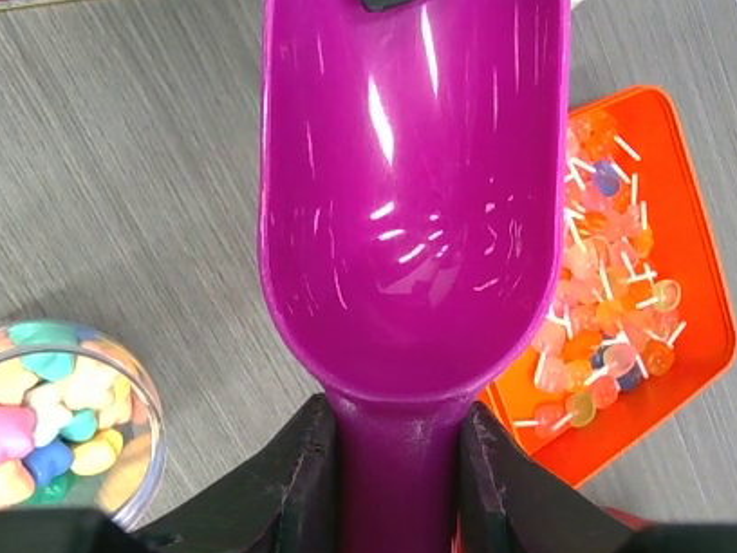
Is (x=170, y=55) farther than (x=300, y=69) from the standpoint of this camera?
Yes

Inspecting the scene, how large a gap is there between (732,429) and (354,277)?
1.558 ft

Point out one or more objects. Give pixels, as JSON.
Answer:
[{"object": "round clear jar", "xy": [156, 438]}]

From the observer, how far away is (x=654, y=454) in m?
0.473

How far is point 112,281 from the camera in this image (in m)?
0.325

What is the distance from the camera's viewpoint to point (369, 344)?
0.137 metres

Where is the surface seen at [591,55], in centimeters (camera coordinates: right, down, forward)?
(14.4, -14.2, 45.7)

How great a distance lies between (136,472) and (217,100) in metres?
0.177

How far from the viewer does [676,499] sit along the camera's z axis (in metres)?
0.483

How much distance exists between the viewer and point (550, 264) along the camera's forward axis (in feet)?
0.431

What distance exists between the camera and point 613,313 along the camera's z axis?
1.445 feet

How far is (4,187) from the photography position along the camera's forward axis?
0.308 metres

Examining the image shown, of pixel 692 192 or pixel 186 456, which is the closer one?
pixel 186 456

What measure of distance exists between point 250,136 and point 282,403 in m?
0.133

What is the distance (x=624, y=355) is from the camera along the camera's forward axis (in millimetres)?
441

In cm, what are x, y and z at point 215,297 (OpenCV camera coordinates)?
(-7.3, 1.0, 34.5)

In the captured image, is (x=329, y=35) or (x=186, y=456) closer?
(x=329, y=35)

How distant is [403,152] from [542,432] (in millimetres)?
315
